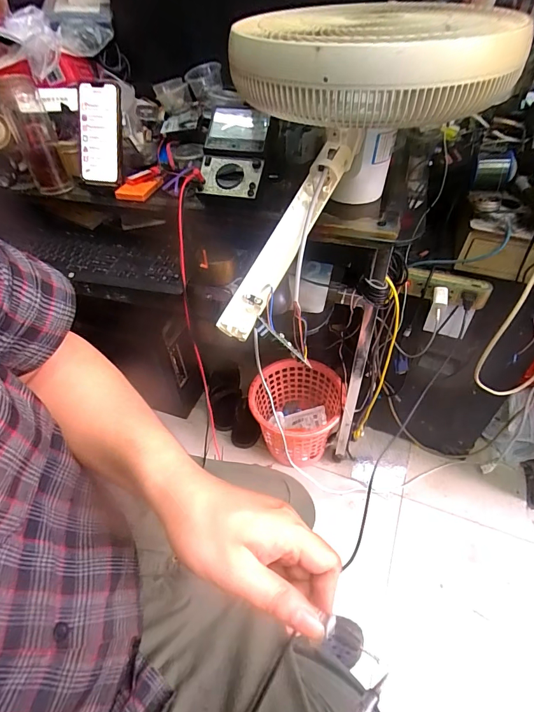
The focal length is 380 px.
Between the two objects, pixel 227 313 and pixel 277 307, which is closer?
pixel 227 313

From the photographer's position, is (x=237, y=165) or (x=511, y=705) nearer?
(x=237, y=165)

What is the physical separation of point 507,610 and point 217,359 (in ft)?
3.528

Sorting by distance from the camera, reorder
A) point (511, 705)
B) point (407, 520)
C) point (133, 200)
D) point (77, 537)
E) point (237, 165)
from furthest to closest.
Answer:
point (407, 520), point (511, 705), point (133, 200), point (237, 165), point (77, 537)

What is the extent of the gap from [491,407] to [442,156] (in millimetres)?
641

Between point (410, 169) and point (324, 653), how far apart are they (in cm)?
92.2

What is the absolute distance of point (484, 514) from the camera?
3.594ft

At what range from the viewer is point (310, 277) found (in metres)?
0.728

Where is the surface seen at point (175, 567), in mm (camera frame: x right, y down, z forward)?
(-108, 250, 453)

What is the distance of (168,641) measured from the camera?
1.296 feet

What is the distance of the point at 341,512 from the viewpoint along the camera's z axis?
1124 millimetres

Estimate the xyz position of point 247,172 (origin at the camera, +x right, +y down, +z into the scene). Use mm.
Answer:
(-32, -300, 626)

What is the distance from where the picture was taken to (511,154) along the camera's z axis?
724 mm

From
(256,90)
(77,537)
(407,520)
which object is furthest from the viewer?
(407,520)

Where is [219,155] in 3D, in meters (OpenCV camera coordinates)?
(-0.078, -0.334, 0.639)

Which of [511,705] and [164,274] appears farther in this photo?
[511,705]

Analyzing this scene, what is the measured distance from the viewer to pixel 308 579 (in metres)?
0.277

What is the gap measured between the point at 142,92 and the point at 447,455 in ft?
4.272

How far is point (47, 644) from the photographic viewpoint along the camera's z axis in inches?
10.80

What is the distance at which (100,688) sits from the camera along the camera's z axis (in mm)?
305

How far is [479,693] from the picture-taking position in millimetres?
841

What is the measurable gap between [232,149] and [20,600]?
634 millimetres

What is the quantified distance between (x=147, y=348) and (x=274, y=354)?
0.360 m
